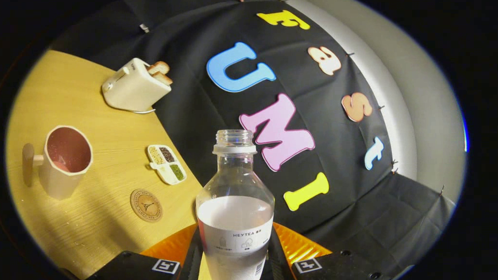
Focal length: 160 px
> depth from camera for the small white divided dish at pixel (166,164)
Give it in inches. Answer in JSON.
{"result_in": 17.1}
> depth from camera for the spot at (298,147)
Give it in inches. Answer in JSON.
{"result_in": 31.5}
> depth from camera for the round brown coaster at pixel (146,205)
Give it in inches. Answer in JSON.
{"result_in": 10.2}
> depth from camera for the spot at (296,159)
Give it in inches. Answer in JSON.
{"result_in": 31.6}
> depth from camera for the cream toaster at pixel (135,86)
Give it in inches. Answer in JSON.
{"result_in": 13.8}
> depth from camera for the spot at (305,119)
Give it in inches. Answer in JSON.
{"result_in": 31.4}
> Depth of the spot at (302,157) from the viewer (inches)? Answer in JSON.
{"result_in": 31.8}
